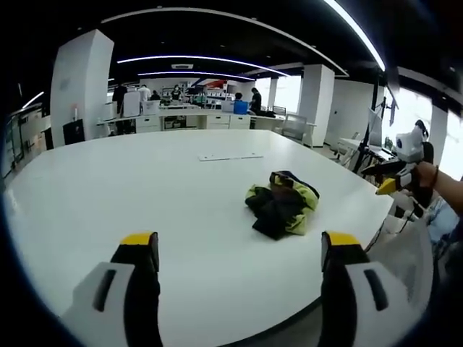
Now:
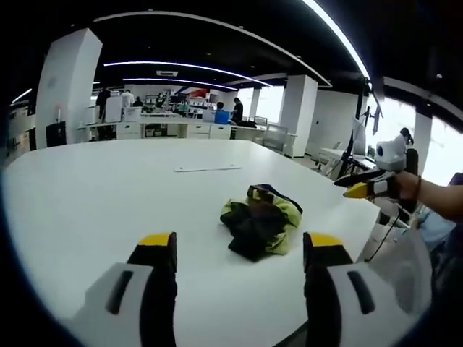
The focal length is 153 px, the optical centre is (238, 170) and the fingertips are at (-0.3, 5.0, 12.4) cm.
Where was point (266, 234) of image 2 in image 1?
[286, 215]
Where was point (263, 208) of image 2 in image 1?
[284, 192]
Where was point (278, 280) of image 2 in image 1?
[296, 257]
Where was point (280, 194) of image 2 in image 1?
[299, 180]
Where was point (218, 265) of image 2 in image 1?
[243, 243]
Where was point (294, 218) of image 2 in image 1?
[311, 202]
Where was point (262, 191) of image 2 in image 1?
[282, 177]
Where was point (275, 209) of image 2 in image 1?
[295, 193]
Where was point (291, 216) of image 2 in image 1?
[308, 200]
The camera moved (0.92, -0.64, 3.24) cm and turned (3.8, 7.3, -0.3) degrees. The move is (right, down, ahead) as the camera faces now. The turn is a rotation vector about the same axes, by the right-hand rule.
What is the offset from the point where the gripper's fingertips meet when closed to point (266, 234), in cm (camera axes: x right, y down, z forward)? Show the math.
Same point in image 1: (286, 215)
Lens distortion: small
Without the rotation = (286, 215) rotated by (-3.8, -7.3, 0.3) degrees = (266, 225)
Disparity in y = 225 - 234 = -9 px, too small to triangulate
Estimated depth ≈ 25.7 cm
Right of the camera ≈ 5.1 cm
Down from the camera ≈ 11.5 cm
From the fingertips = (right, down, depth) - fingertips = (5.1, 11.5, 25.7) - (-0.3, 5.0, 12.4) = (5.4, 6.5, 13.3) cm
Between the fingers? no
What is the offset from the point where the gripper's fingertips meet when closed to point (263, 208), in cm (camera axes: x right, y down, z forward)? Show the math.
Same point in image 1: (284, 192)
Lens distortion: small
Without the rotation = (284, 192) rotated by (-3.8, -7.3, 0.3) degrees = (264, 202)
Disparity in y = 202 - 208 = -6 px, too small to triangulate
Estimated depth ≈ 30.3 cm
Right of the camera ≈ 5.2 cm
Down from the camera ≈ 7.8 cm
From the fingertips = (right, down, depth) - fingertips = (5.2, 7.8, 30.3) - (-0.3, 5.0, 12.4) = (5.5, 2.8, 17.9) cm
Between the fingers? no
